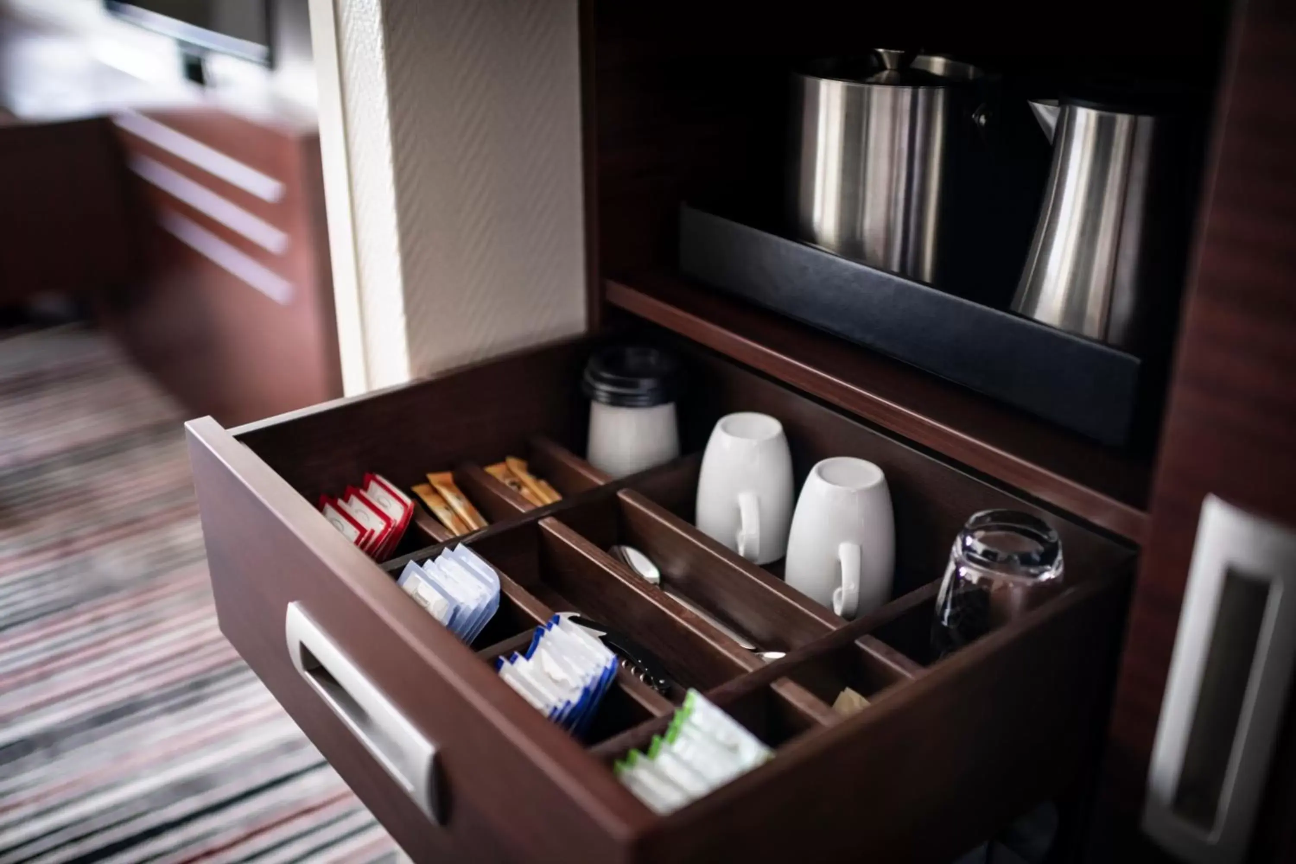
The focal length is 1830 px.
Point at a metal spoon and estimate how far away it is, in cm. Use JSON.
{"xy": [655, 578], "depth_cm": 125.6}
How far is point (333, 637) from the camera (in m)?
1.115
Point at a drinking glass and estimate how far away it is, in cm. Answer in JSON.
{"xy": [994, 576], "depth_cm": 110.5}
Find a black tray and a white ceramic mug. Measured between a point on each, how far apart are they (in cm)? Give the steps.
Black tray: at (920, 325), depth ~ 119.1 cm
White ceramic mug: at (843, 536), depth ~ 119.8 cm
Gap across the image ~ 14.6 cm
Depth gap = 119.8 - 119.1 = 0.7 cm
Total distance = sqrt(gap across the image**2 + depth gap**2) = sqrt(14.6**2 + 0.7**2) = 14.6 cm
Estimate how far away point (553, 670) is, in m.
1.088
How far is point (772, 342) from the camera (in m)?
1.262
